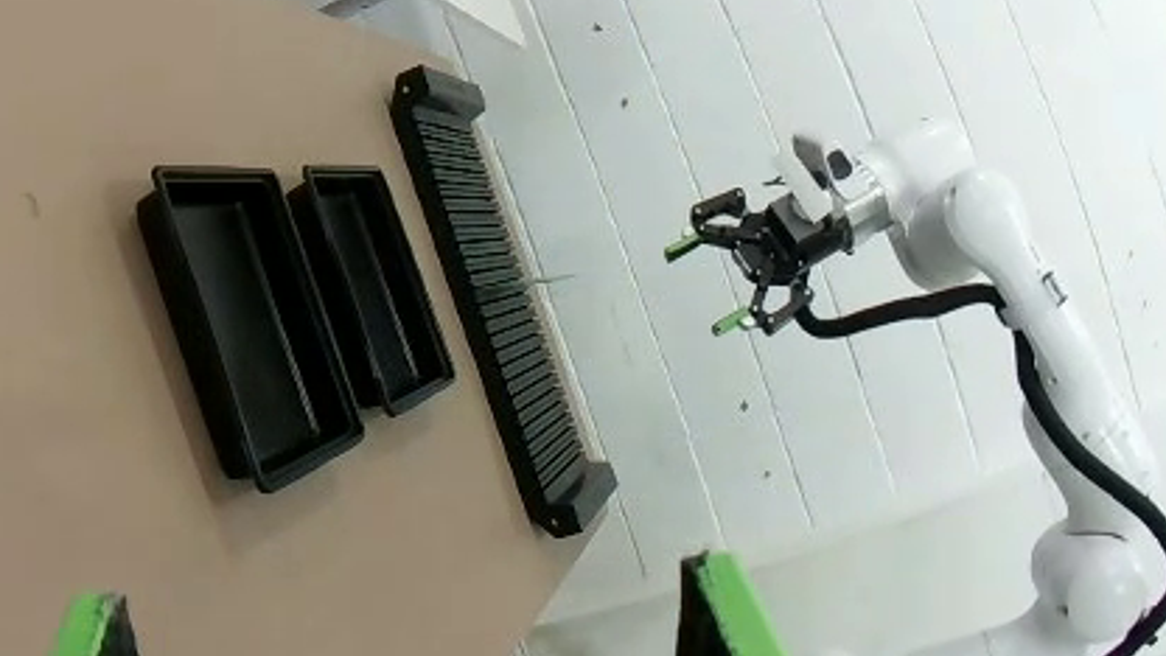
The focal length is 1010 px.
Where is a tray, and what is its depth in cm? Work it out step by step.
Position in the image: (236, 290)
Opposite edges: (195, 168), (302, 475)
Apparent span = sqrt((302 - 195)**2 + (475 - 168)**2) = 325 px
Actual span ~ 19.1 cm
Depth = focal length * actual span / apparent span = 1010 * 19.1 / 325 = 59.4 cm
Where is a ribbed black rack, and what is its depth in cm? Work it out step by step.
Position in the image: (567, 486)
Opposite edges: (423, 69), (581, 527)
Apparent span = sqrt((581 - 423)**2 + (527 - 69)**2) = 484 px
Actual span ~ 47.7 cm
Depth = focal length * actual span / apparent span = 1010 * 47.7 / 484 = 99.5 cm
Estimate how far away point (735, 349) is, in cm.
206.5
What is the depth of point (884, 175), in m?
0.935
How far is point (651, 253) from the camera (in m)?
2.120
